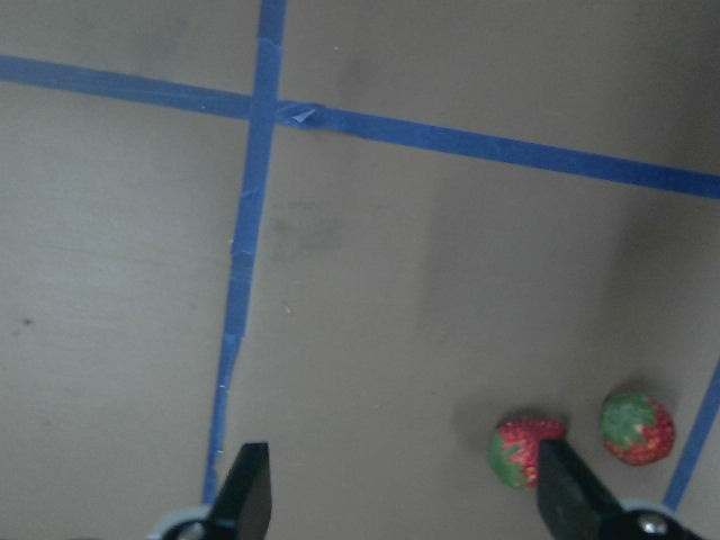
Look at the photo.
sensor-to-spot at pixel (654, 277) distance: 23.9cm
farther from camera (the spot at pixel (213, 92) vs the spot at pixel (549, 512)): the spot at pixel (213, 92)
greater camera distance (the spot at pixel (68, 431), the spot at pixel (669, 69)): the spot at pixel (68, 431)
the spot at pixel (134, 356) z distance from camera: 24.2cm
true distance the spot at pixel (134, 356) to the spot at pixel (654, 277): 24.2cm
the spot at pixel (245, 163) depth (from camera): 22.0cm
